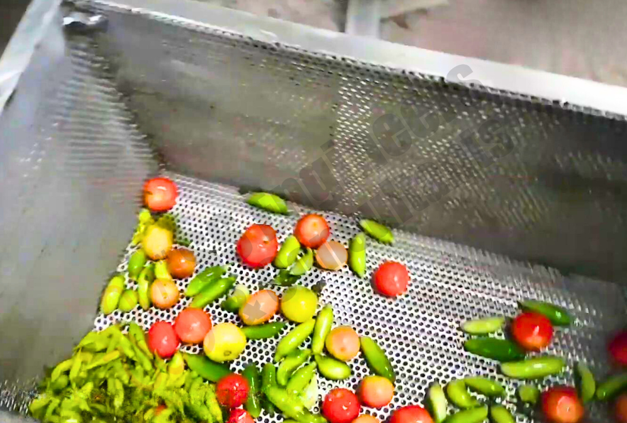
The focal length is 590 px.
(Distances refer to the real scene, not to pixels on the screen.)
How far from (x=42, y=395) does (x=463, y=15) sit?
3.04 ft

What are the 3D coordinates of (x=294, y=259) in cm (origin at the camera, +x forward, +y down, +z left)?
(99, 8, 3)

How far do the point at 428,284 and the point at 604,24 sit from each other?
1.78ft

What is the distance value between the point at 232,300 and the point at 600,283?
1.98 ft

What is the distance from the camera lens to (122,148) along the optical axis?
3.16ft

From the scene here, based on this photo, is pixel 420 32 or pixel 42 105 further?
pixel 420 32

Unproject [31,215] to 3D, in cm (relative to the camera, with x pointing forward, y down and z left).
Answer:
(80, 1, 38)

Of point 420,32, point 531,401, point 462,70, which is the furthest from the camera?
point 420,32

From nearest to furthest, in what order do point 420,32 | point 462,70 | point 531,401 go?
point 462,70 → point 531,401 → point 420,32

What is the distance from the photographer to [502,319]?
950mm

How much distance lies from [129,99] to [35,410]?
477 millimetres

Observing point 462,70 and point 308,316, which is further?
point 308,316

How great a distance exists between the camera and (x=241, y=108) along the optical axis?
0.88 meters

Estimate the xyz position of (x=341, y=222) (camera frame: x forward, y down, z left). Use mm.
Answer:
(1042, 20, -50)

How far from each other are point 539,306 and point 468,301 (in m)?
0.11

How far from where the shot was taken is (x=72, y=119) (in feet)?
2.77

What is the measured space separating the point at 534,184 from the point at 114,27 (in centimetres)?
62

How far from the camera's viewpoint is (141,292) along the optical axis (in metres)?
0.96

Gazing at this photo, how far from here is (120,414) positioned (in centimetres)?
84

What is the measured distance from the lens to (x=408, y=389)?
92 centimetres

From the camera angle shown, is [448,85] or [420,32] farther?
[420,32]

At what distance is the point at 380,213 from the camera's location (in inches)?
39.7

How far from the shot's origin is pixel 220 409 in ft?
2.84
